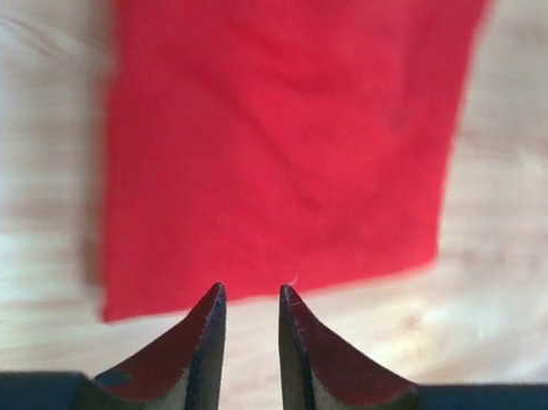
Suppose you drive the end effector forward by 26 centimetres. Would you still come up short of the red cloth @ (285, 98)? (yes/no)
no
